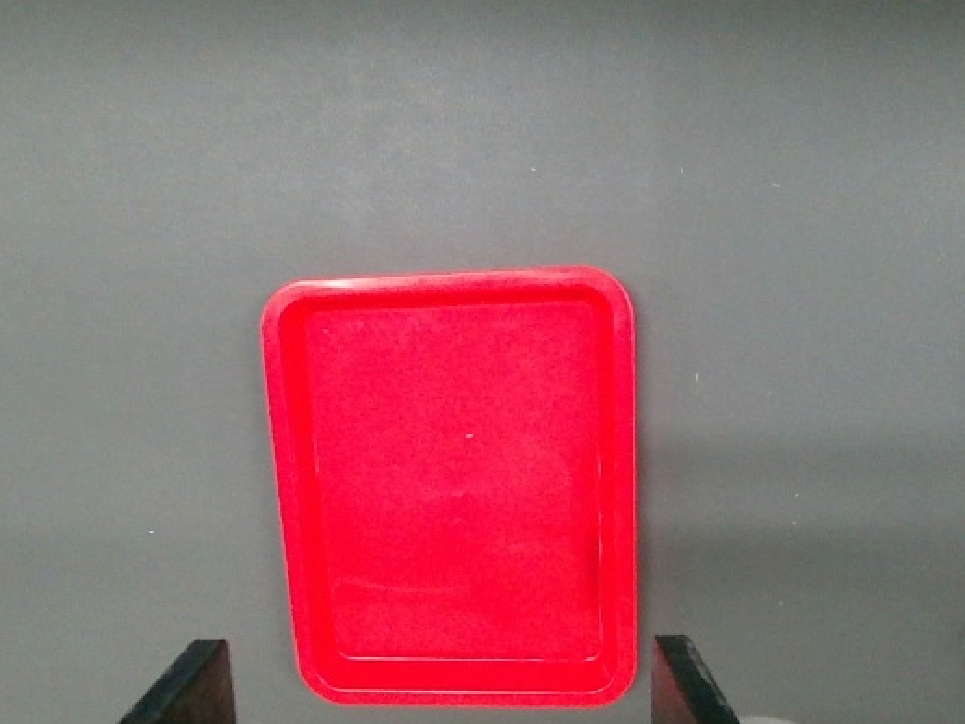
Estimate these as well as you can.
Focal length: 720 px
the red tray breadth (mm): 267
